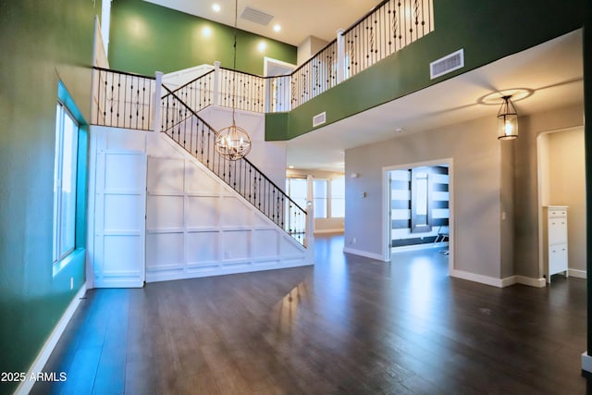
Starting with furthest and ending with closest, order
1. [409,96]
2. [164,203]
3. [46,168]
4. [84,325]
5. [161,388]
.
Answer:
[164,203] > [409,96] > [84,325] > [46,168] > [161,388]

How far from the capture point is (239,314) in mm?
3287

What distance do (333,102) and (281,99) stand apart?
3.52 meters

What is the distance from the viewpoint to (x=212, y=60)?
809 cm

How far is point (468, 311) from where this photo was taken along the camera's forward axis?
3432 mm

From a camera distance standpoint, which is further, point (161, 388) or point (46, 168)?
point (46, 168)

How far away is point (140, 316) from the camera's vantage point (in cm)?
322

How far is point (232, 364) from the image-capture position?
227 cm

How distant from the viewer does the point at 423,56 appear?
11.5 feet

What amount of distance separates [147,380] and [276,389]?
0.96 metres

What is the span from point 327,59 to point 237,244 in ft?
18.7

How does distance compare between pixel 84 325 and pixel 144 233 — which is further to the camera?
pixel 144 233

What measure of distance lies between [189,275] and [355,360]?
139 inches

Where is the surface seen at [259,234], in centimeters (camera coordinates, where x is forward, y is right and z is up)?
(552, -73, -74)

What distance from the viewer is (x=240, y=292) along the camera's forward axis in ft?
13.5

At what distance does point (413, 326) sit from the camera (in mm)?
3000

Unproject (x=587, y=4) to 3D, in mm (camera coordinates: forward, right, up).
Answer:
(2242, 2359, 1562)

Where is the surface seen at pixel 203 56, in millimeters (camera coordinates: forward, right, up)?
(7973, -2645, 4040)

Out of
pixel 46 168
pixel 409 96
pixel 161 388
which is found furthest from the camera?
pixel 409 96

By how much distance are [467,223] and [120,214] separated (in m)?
5.82

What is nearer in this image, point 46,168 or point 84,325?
point 46,168

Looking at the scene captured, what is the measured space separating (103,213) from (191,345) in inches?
112

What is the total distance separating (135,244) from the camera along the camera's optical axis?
14.3 ft
